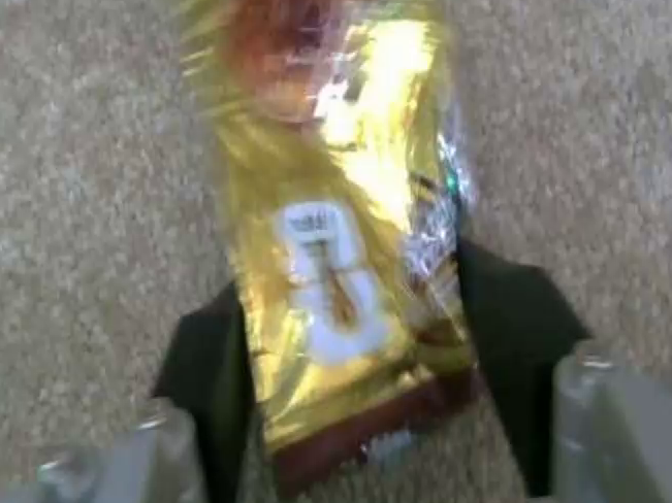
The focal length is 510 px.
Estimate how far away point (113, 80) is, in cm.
13.9
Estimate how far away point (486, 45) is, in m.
0.139
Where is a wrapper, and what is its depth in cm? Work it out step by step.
Location: (328, 178)
Edges: (221, 165), (456, 118)
Size in the image = √((456 − 221)² + (165 − 118)²) = 240 px
True size ≈ 4.9 cm
Distance from the camera = focal length × true size ÷ size in the image = 510 × 4.9 ÷ 240 = 10.4 cm
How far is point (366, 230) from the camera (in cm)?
9.6
